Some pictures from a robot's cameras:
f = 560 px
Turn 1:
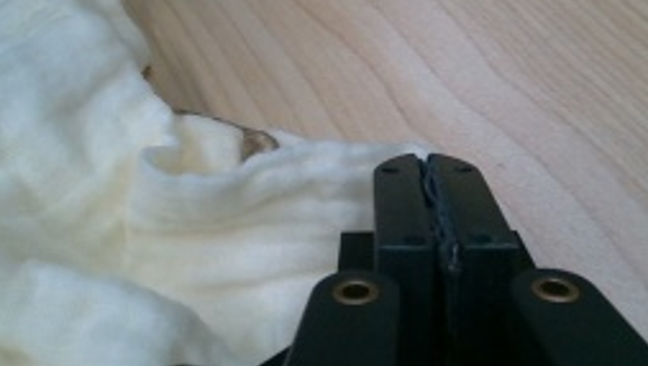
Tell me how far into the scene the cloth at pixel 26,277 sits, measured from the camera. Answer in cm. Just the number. 8.9
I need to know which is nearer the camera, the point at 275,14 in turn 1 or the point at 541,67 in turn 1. point at 541,67 in turn 1
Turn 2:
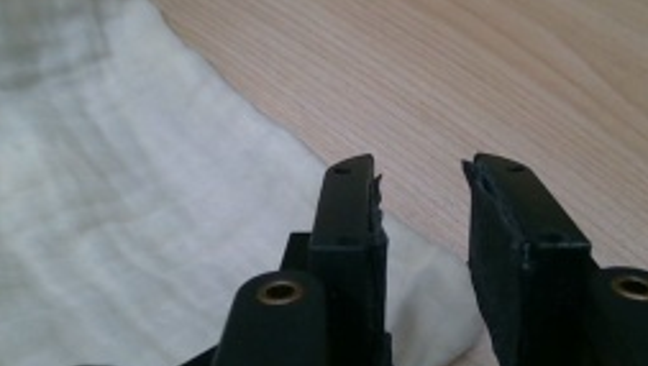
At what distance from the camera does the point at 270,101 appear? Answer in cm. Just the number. 18.0
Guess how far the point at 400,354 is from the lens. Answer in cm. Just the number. 13.6
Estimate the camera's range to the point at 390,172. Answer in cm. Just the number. 16.2
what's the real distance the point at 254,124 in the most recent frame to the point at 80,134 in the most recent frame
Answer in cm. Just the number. 5.4
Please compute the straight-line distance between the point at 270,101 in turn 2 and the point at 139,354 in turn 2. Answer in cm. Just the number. 8.3
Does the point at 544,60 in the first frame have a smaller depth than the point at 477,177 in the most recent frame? no
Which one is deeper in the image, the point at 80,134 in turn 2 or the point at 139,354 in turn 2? point at 80,134 in turn 2
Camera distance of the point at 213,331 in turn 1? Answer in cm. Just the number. 9.7
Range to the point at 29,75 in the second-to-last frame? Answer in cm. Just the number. 10.0
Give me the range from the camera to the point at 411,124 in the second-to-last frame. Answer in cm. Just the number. 13.7
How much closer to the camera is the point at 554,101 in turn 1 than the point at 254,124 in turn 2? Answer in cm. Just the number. 4.2
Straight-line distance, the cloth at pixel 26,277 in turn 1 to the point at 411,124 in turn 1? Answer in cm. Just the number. 8.7
